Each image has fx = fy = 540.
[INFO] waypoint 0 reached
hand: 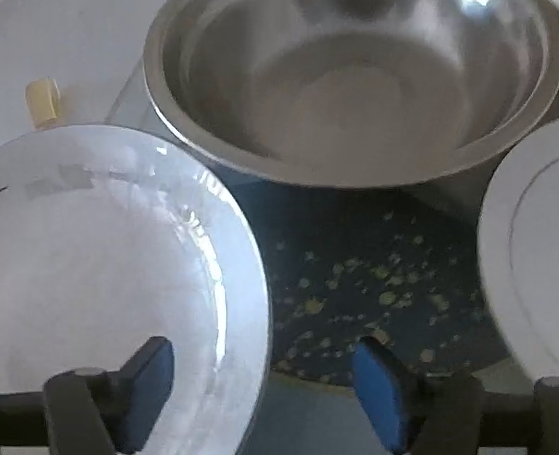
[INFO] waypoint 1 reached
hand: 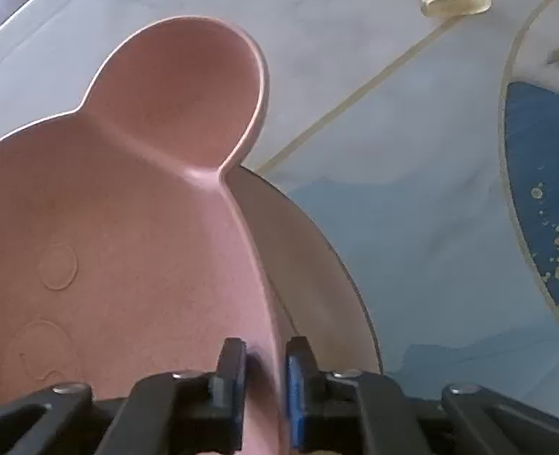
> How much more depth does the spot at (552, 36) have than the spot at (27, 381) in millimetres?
52 mm
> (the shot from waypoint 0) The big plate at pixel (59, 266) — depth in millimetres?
232 mm
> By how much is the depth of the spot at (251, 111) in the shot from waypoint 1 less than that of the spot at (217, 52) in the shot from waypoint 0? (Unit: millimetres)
109 mm
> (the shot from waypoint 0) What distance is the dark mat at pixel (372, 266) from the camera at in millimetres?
228 mm
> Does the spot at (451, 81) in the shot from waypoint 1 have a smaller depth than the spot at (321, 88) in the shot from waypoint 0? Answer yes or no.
Yes
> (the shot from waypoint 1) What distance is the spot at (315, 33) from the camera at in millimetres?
258 mm
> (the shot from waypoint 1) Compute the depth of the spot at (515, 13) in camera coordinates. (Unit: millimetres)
245 mm
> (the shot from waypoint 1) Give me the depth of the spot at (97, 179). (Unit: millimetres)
191 mm
